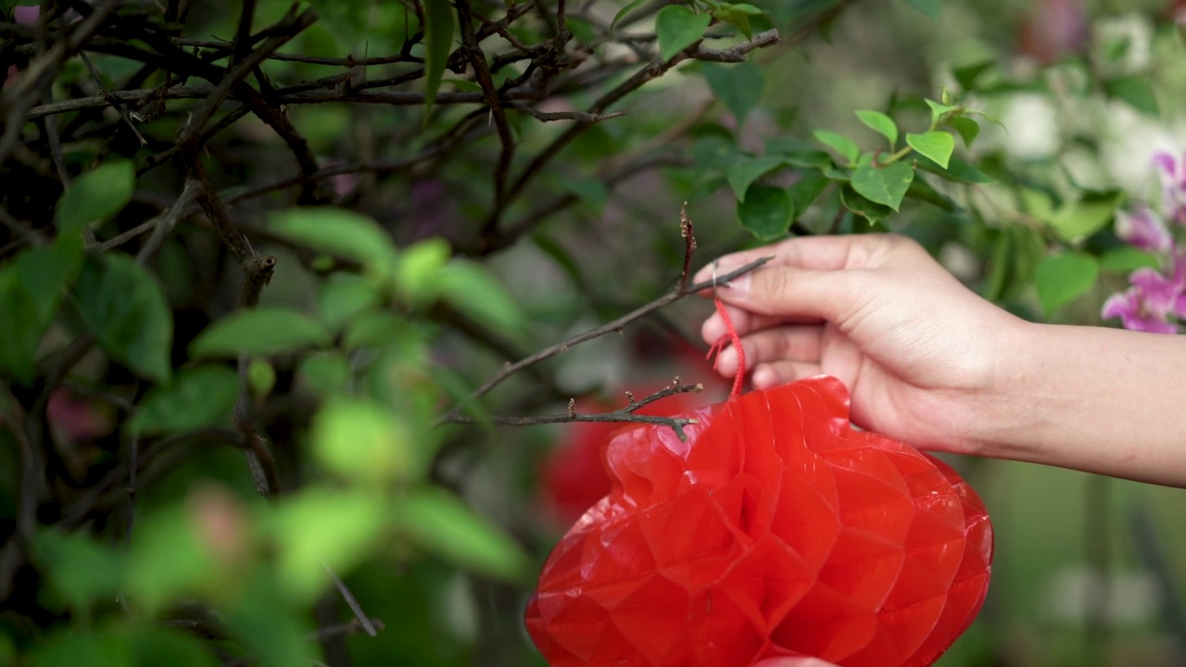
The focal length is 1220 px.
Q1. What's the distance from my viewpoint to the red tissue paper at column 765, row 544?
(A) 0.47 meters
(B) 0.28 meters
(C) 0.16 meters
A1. A

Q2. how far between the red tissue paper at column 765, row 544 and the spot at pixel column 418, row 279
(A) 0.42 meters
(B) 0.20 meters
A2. B

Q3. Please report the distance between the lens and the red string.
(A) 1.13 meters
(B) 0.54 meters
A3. B

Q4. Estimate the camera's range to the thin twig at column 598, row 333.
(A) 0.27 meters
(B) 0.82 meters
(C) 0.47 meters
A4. C

